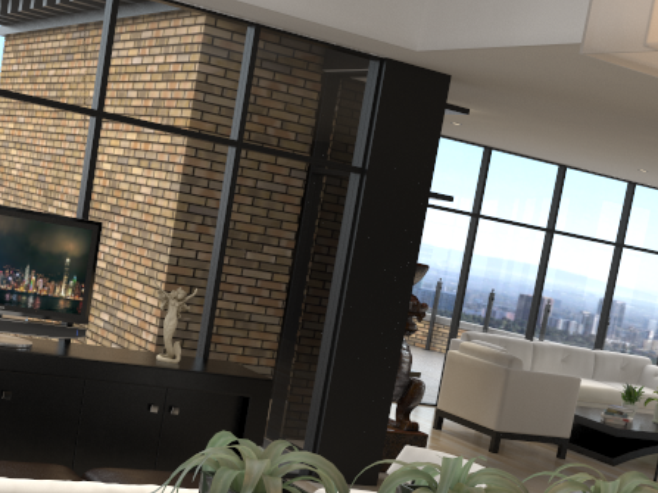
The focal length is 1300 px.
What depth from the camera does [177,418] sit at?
7.30 metres

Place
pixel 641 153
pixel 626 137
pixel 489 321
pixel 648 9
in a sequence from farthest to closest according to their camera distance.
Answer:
pixel 489 321 → pixel 641 153 → pixel 626 137 → pixel 648 9

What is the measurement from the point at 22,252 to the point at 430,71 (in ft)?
9.58

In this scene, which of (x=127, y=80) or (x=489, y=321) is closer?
(x=127, y=80)

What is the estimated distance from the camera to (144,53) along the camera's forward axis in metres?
7.78

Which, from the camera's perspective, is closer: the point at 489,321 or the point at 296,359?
the point at 296,359

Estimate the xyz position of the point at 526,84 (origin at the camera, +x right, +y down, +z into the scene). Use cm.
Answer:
(124, -100, 832)

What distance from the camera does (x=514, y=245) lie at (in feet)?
45.6

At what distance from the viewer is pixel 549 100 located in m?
8.88

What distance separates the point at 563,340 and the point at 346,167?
6628mm

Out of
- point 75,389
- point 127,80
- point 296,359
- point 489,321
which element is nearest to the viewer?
point 75,389

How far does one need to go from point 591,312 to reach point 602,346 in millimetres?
418

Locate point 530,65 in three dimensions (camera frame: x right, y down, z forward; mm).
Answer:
(1140, -1008, 7488)

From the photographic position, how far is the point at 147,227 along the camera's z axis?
7.87 metres

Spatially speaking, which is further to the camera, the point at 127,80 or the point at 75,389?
the point at 127,80

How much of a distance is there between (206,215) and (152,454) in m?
1.56

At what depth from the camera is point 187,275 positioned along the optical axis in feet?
26.3

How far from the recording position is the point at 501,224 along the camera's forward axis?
1379 cm

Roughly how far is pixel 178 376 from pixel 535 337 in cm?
760

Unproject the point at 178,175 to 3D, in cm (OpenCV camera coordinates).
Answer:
(-88, -40, 793)

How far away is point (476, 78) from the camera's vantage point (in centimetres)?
852

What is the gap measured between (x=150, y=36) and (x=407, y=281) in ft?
7.28

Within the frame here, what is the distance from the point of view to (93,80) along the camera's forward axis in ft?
25.1
